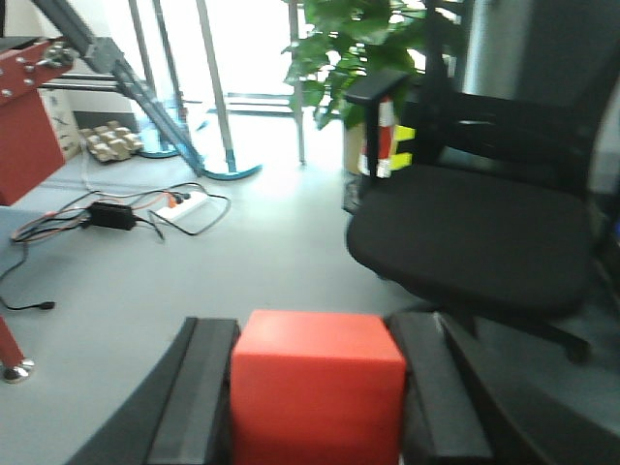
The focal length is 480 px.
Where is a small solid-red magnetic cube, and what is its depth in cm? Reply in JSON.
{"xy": [317, 378], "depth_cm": 8.7}
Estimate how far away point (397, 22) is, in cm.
164.5
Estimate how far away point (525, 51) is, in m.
1.160
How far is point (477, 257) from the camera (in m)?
0.926
